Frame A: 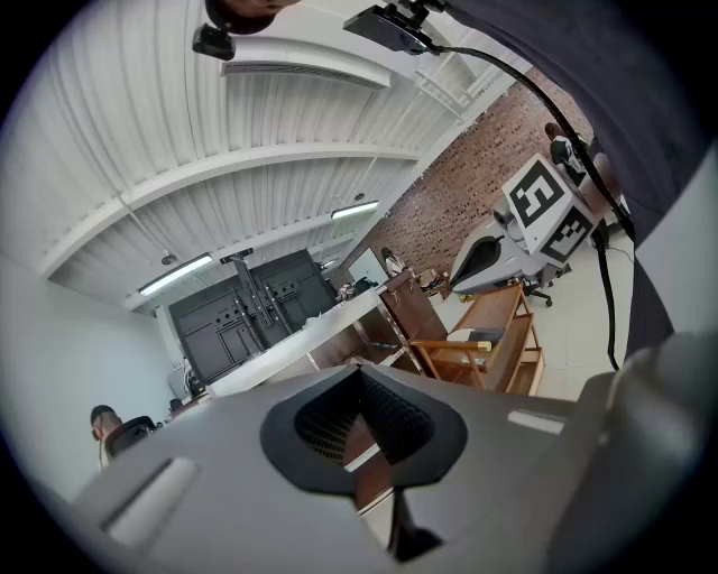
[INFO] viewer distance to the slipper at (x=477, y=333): 2ft
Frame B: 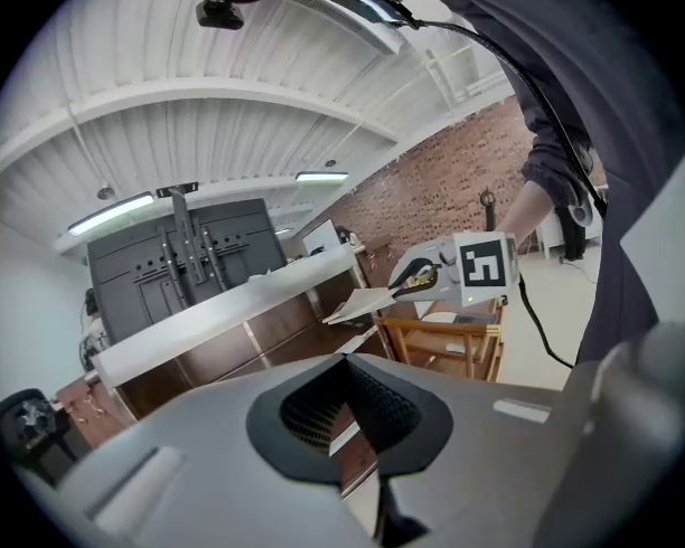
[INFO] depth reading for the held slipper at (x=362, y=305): 1ft
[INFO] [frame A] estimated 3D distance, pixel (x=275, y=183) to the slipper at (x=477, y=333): 9ft
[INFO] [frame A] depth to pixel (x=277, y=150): 5ft
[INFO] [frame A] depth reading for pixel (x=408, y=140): 8ft
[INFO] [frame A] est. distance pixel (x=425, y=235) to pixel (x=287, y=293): 11ft
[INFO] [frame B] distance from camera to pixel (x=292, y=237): 20ft
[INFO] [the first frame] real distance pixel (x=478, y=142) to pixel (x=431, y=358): 11ft
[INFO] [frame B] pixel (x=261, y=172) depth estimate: 8ft
